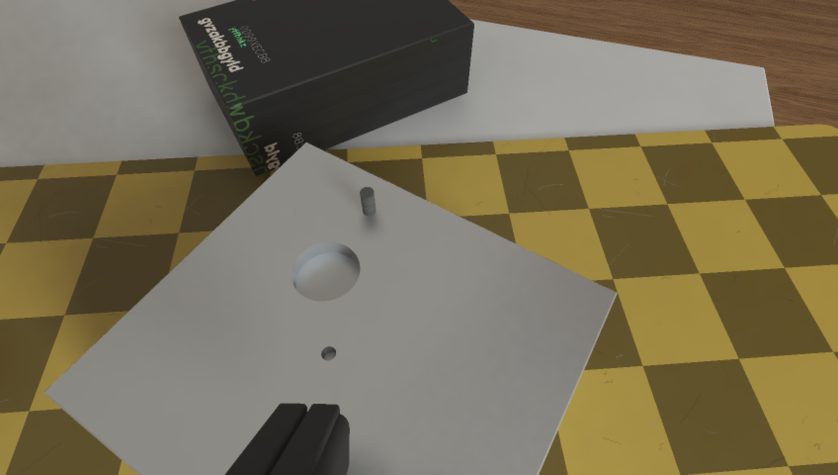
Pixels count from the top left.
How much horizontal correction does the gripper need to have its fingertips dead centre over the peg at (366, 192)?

Approx. 85 millimeters

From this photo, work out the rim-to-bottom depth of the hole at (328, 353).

Approx. 5 millimeters

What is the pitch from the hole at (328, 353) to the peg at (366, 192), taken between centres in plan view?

Approx. 55 millimeters

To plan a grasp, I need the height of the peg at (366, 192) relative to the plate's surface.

Approx. 11 millimeters

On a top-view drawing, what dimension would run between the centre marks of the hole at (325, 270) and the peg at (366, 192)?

Approx. 28 millimeters

